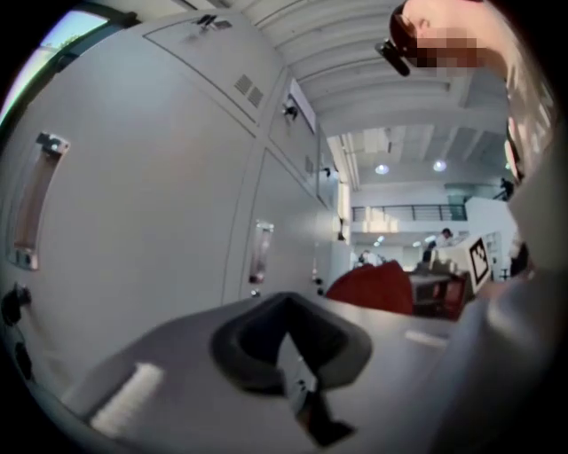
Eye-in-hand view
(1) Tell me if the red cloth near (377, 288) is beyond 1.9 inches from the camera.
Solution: yes
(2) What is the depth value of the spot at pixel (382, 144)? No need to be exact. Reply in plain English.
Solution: From where the picture was taken, the spot at pixel (382, 144) is about 152 inches away.
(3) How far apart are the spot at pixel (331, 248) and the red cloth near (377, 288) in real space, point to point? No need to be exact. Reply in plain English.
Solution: The distance from the spot at pixel (331, 248) to the red cloth near (377, 288) is 24 inches.
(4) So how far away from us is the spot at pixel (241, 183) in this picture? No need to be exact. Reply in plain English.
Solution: The spot at pixel (241, 183) is at a depth of 8 inches.
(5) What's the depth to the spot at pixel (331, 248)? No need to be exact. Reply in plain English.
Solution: The spot at pixel (331, 248) sits 27 inches from the camera.
